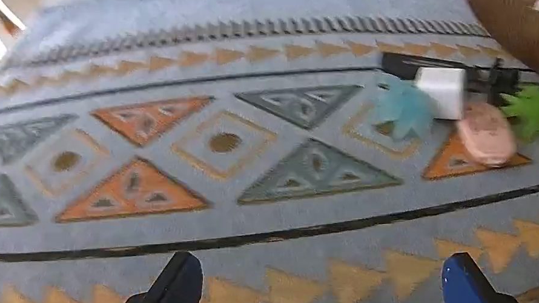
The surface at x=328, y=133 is 0 mm above the table.
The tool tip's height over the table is 27 mm.
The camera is 145 mm above the table.
